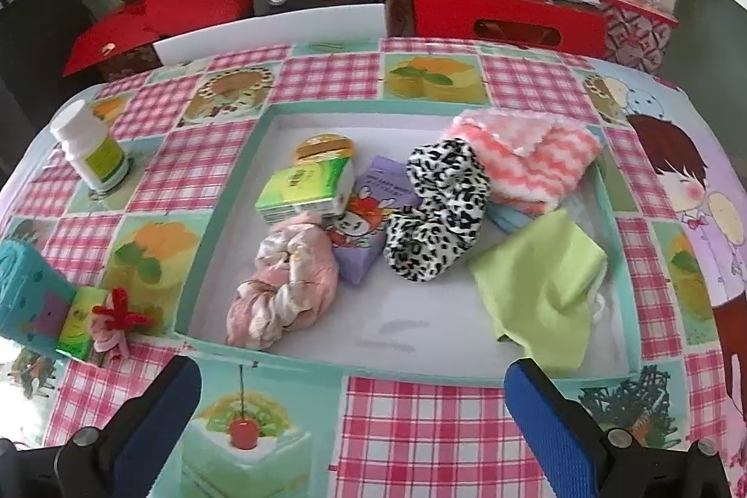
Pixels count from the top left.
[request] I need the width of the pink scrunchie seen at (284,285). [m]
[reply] Maybe 0.052 m.
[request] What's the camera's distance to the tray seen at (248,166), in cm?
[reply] It's 29.9 cm away.
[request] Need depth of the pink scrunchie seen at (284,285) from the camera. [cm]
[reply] Roughly 22.0 cm.
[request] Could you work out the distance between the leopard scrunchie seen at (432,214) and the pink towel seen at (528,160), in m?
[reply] About 0.078 m.
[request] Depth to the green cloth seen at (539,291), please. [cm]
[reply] I'd say 20.8 cm.
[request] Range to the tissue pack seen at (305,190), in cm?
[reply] It's roughly 24.4 cm from the lens.
